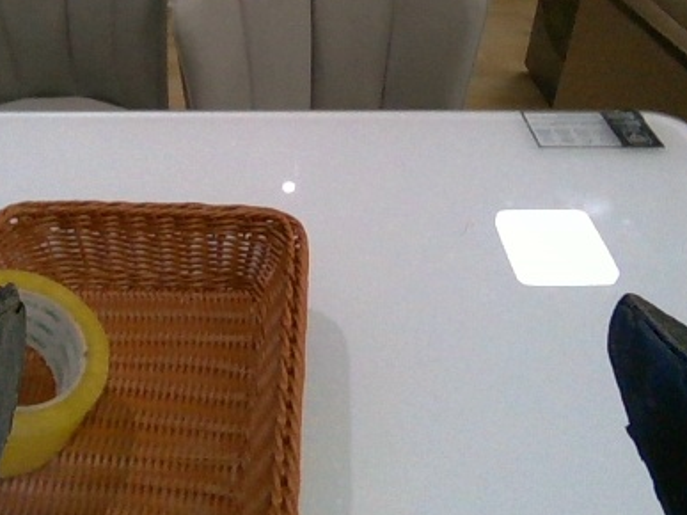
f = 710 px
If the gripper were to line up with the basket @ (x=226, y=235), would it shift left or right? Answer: left
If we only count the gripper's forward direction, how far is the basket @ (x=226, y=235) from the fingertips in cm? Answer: 35.9
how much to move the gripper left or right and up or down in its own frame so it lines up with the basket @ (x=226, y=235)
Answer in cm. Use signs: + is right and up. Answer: (-3.5, -25.3)
